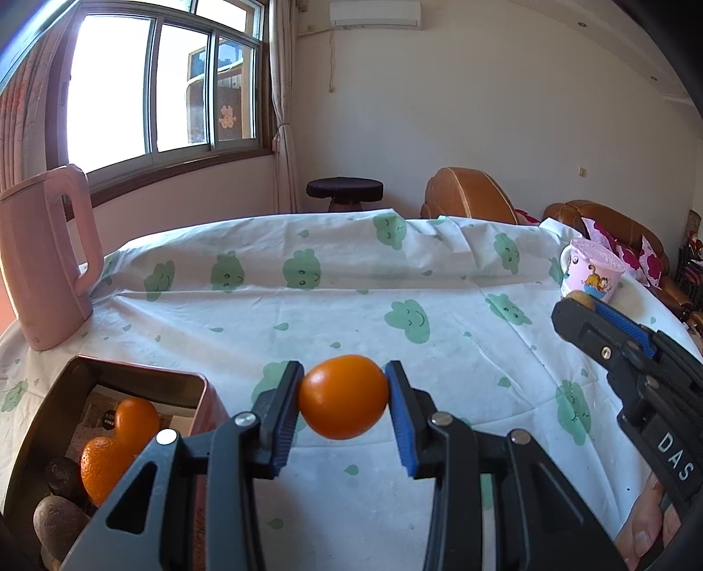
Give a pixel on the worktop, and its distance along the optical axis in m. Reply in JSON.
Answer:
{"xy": [439, 316], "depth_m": 0.264}

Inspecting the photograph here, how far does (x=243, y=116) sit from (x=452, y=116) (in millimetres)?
1734

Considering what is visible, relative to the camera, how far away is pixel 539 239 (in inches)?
13.73

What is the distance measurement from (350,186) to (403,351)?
180.7cm

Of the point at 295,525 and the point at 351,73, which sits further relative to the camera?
the point at 351,73

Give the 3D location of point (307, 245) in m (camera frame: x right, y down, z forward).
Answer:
(-0.043, -0.066, 0.313)

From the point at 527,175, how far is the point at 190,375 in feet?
9.040

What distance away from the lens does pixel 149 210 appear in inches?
38.33

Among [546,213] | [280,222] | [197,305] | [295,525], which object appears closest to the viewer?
[295,525]

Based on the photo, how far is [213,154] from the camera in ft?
4.464

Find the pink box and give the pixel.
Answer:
[200,386]

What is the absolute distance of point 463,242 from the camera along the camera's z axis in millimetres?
329

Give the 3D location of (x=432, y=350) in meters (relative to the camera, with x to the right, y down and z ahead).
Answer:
(0.077, 0.044, 0.222)

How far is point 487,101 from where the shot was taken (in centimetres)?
160.3

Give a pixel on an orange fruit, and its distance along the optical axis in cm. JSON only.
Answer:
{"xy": [343, 396], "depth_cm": 9.5}

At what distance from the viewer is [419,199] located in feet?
7.351

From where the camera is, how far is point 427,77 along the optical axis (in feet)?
5.294

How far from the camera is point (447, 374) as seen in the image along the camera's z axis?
19.9 cm

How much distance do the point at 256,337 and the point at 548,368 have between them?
0.271 m

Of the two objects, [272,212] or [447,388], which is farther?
[272,212]
